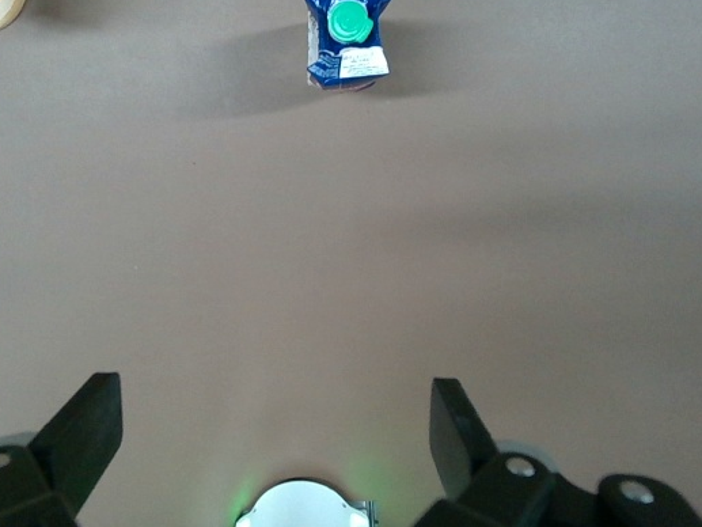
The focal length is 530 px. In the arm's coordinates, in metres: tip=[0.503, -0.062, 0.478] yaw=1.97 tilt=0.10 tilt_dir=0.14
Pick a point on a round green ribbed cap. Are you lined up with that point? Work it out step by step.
Round green ribbed cap: at (349, 22)
Spot straight below the gripper: (311, 185)
Gap right in the picture ≈ 0.037 m
Gap up in the picture ≈ 0.157 m
Picture right, in the arm's axes = (cos(yaw), sin(yaw)) = (cos(1.97), sin(1.97)) = (-0.389, 0.921)
Picture up, in the arm's axes = (-sin(yaw), cos(yaw)) = (-0.921, -0.389)
Move = gap right × picture right + gap up × picture up = 0.037 × (-0.389, 0.921) + 0.157 × (-0.921, -0.389) = (-0.159, -0.027) m
Goal = tip + move = (0.503, -0.062) + (-0.159, -0.027) = (0.344, -0.089) m
Distance to move = √((-0.159)² + (-0.027)²) = 0.161 m
Lined up (within 0.02 m)? 0.161 ≥ 0.02, so no
